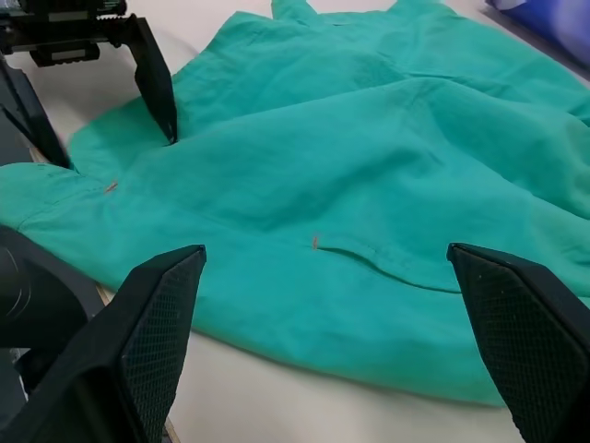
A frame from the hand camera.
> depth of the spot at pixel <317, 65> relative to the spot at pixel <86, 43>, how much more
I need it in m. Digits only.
0.046
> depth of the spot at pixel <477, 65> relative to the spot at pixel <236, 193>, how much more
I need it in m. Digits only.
0.133
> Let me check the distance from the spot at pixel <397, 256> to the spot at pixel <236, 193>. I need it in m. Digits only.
0.098
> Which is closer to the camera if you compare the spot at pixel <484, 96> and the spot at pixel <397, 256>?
spot at pixel <397, 256>
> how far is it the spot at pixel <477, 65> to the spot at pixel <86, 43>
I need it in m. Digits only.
0.328
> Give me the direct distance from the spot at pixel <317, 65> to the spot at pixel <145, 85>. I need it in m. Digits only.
0.128
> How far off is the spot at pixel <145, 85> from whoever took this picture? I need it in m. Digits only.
0.236
